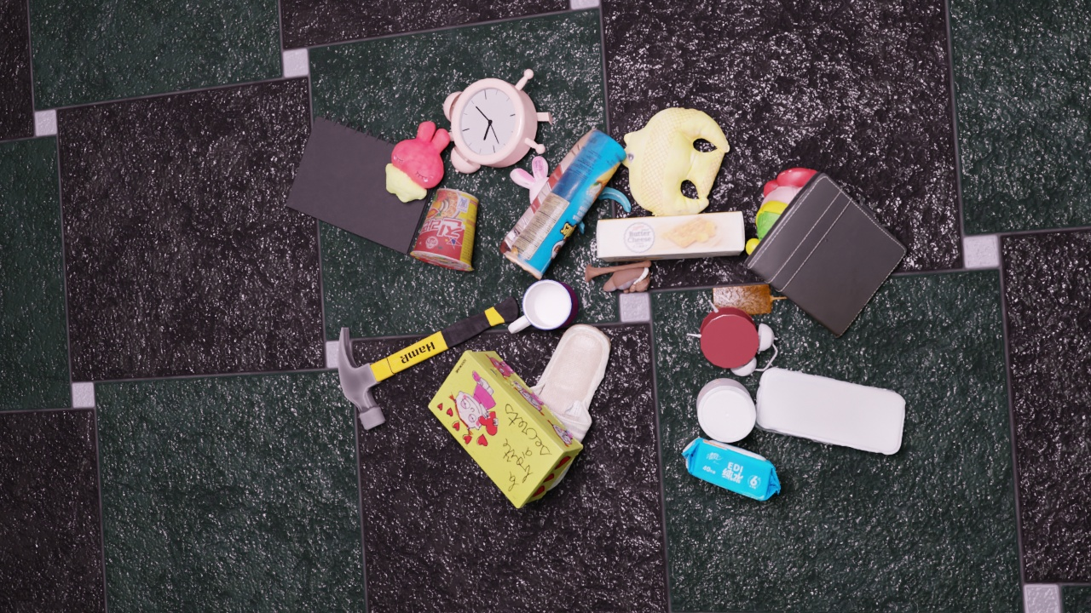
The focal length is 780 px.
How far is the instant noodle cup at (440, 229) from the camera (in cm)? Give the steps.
Edge pixels: (461, 191), (440, 266)
Actual span ~ 12.3 cm
Apparent span = sqrt((461 - 440)**2 + (266 - 191)**2) = 78 px
Distance = focal length * actual span / apparent span = 780 * 12.3 / 78 = 123.0 cm
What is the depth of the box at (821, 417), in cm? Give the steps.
Edge pixels: (756, 396), (904, 426)
Actual span ~ 22.0 cm
Apparent span = sqrt((904 - 756)**2 + (426 - 396)**2) = 151 px
Distance = focal length * actual span / apparent span = 780 * 22.0 / 151 = 113.6 cm
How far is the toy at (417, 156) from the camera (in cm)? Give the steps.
Edge pixels: (421, 122), (421, 199)
Actual span ~ 12.2 cm
Apparent span = 199 - 122 = 77 px
Distance = focal length * actual span / apparent span = 780 * 12.2 / 77 = 123.6 cm
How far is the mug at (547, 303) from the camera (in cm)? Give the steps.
Edge pixels: (509, 331), (573, 290)
Actual span ~ 11.7 cm
Apparent span = sqrt((573 - 509)**2 + (331 - 290)**2) = 76 px
Distance = focal length * actual span / apparent span = 780 * 11.7 / 76 = 120.1 cm
